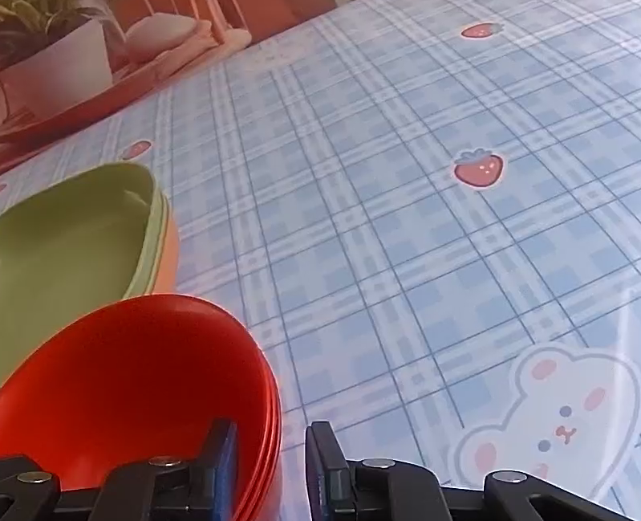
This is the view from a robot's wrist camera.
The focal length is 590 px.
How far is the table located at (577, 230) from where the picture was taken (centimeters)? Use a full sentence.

The range from the camera to the table located at (577, 230) is 23.4 cm.

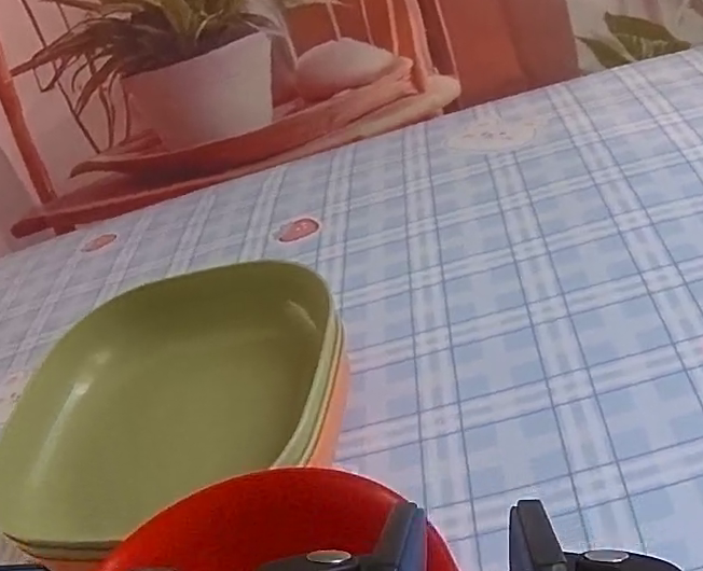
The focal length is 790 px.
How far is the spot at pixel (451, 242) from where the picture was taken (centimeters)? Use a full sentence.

The range from the camera to the spot at pixel (451, 242) is 41.0 cm.

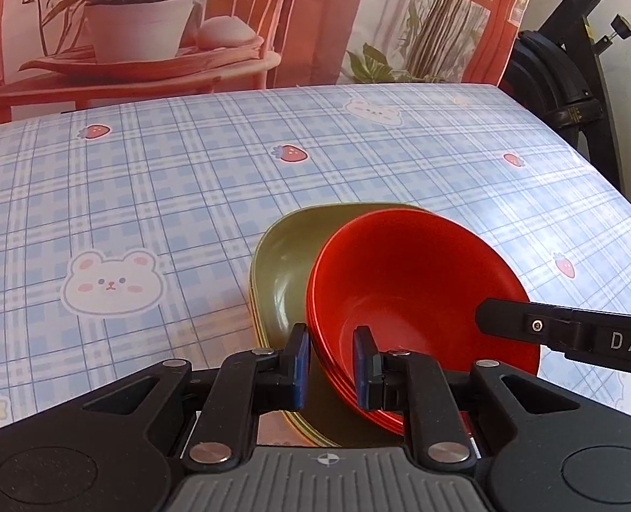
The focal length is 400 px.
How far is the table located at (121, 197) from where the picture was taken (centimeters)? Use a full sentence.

The range from the camera to the table located at (121, 197) is 27.3 cm.

